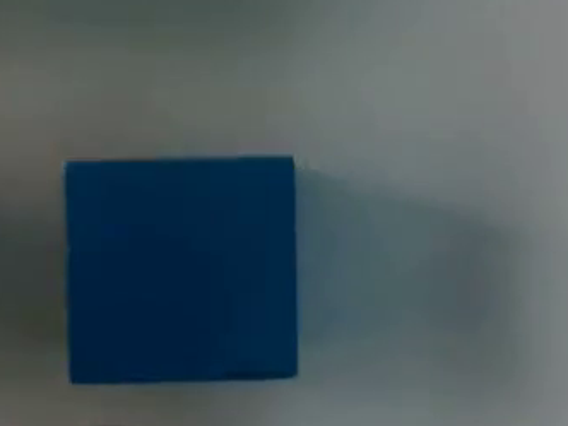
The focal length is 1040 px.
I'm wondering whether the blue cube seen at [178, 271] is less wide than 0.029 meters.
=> No.
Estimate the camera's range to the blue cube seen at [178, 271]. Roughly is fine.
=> ~0.22 meters.
